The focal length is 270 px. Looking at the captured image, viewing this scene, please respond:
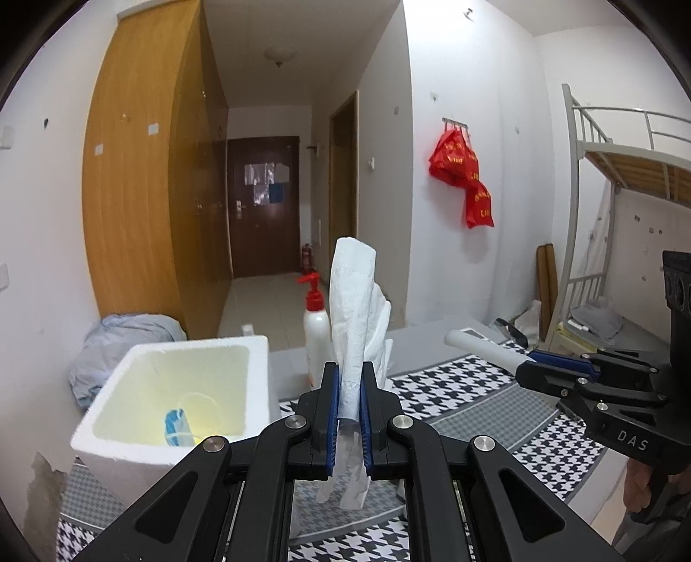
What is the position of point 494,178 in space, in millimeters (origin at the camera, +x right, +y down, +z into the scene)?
(987, -820, 1452)

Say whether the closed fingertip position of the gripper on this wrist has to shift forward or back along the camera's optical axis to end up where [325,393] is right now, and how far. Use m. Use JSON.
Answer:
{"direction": "back", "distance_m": 0.035}

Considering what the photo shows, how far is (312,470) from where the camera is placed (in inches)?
2.60

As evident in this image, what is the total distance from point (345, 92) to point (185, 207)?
1.80 m

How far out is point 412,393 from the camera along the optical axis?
1.392ft

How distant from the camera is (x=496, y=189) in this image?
58.43 inches

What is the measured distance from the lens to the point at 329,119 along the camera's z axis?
2.46 metres

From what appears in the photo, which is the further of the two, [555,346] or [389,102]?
[389,102]

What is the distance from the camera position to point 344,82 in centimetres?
192.0

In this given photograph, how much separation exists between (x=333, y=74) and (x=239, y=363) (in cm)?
313.0

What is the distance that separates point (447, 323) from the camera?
2.202 ft

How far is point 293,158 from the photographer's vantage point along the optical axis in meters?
3.34

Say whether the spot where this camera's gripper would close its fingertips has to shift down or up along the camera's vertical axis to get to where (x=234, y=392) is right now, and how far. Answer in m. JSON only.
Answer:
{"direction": "down", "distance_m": 0.074}

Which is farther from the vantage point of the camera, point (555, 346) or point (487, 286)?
point (487, 286)

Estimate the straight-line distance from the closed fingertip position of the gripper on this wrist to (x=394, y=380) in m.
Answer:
0.36

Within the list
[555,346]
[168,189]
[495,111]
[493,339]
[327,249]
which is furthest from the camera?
[327,249]

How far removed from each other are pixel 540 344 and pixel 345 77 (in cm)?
303.0

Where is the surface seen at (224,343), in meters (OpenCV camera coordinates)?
(-0.135, 0.047, 0.267)

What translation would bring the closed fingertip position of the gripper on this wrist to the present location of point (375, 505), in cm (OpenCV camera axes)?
(3.2, 19.7, 10.5)

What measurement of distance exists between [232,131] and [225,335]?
2.84 meters

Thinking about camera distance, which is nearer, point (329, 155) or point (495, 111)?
point (495, 111)

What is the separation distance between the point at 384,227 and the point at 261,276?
2567 millimetres

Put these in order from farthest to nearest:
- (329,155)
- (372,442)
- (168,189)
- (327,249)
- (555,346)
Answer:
(327,249), (329,155), (555,346), (168,189), (372,442)

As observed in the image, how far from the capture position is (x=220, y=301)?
248.0cm

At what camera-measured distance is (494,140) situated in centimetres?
135.3

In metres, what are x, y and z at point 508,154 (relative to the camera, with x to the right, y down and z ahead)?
(1.137, -1.037, 1.422)

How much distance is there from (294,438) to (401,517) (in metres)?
0.26
